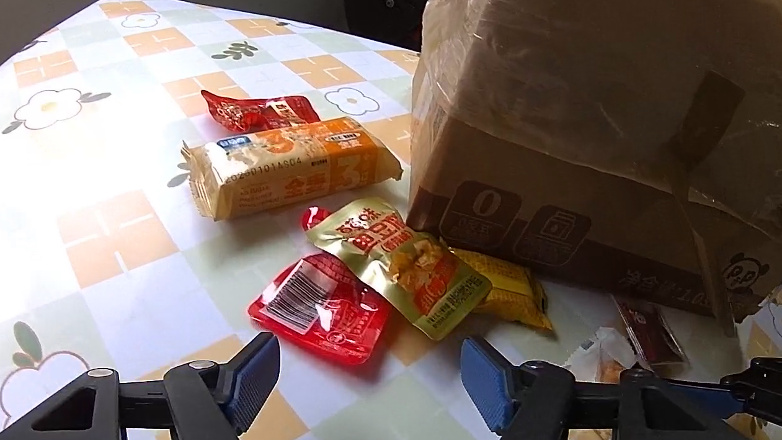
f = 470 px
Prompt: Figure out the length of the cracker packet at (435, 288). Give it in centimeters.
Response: 8.6

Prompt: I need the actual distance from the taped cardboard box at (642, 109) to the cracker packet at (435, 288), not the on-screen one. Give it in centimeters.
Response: 13.1

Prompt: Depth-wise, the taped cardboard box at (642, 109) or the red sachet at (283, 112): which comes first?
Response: taped cardboard box

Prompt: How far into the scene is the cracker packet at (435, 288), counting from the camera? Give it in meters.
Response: 0.221

